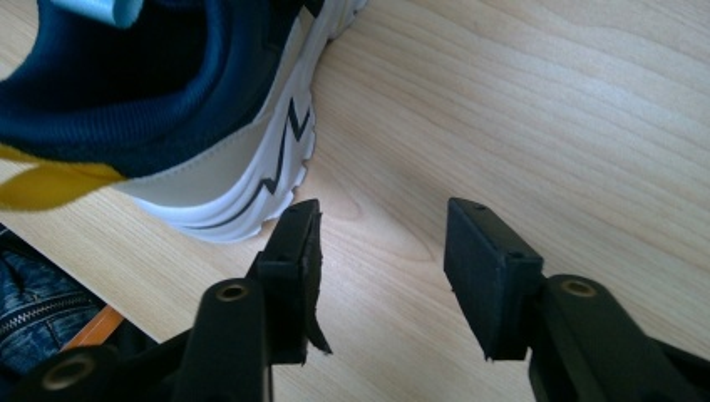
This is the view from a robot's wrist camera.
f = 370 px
Input: Please report the distance between the lens and the spot at pixel (302, 337).
(A) 0.294 metres
(B) 0.076 metres
(C) 0.576 metres
(D) 0.150 metres
Output: (B) 0.076 metres
Input: Please report the distance between the lens and the spot at pixel (535, 272).
(A) 0.115 metres
(B) 0.070 metres
Output: (B) 0.070 metres
Input: Please report the distance between the lens and the spot at pixel (488, 114).
(A) 0.330 metres
(B) 0.162 metres
Output: (B) 0.162 metres
Input: Please report the distance between the lens and the spot at pixel (406, 49).
(A) 0.292 metres
(B) 0.168 metres
Output: (B) 0.168 metres
